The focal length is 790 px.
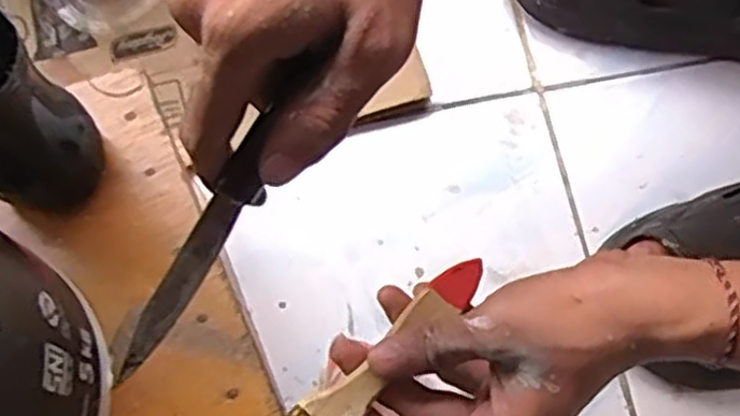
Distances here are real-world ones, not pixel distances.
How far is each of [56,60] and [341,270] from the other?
25.9 cm

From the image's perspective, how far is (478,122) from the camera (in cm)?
57.2

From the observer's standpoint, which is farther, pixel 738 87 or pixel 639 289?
pixel 738 87

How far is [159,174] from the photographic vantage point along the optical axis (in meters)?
0.431

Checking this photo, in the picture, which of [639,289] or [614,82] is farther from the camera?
[614,82]

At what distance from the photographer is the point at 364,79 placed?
0.273m

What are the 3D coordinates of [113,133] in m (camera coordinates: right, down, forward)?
(-0.134, -0.039, 0.441)

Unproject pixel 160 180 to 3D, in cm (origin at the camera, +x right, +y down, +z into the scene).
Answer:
(-10.7, -1.4, 43.0)

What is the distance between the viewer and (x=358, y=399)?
0.339 meters

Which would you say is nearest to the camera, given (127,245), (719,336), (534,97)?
(719,336)

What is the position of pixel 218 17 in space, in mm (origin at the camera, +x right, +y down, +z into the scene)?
(-47, -60, 260)

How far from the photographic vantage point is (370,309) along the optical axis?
52.8 cm

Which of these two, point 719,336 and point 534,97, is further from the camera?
point 534,97

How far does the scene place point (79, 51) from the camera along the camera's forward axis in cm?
61.2

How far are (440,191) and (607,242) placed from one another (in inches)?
4.80

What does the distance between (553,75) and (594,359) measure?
0.329 metres

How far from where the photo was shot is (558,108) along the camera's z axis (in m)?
0.575

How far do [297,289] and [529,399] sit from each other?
9.97 inches

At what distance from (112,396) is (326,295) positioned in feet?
0.591

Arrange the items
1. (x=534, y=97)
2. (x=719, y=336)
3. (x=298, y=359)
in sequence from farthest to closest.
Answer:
(x=534, y=97) > (x=298, y=359) > (x=719, y=336)

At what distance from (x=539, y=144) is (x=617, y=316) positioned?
282 millimetres

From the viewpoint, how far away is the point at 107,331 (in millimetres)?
395

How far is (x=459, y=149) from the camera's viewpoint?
0.567m
